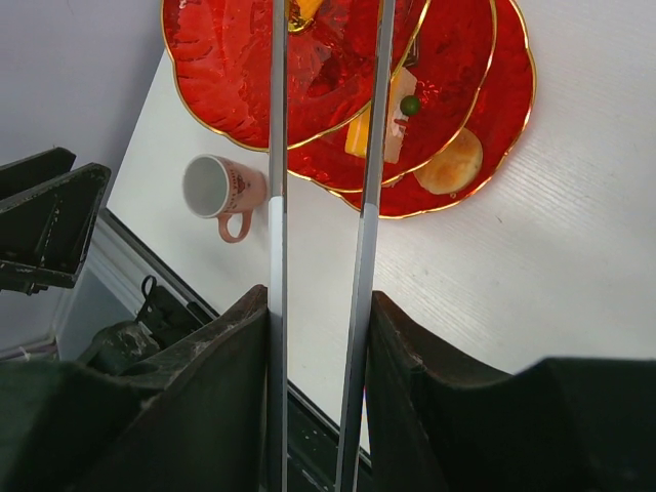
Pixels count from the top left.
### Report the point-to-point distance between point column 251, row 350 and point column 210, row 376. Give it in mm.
30 millimetres

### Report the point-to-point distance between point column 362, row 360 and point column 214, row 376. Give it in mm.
64 millimetres

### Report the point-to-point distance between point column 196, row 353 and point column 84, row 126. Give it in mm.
617 millimetres

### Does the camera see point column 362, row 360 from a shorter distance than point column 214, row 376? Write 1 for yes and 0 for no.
0

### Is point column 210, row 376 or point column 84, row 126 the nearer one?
point column 210, row 376

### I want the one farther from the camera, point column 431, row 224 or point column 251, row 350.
point column 431, row 224

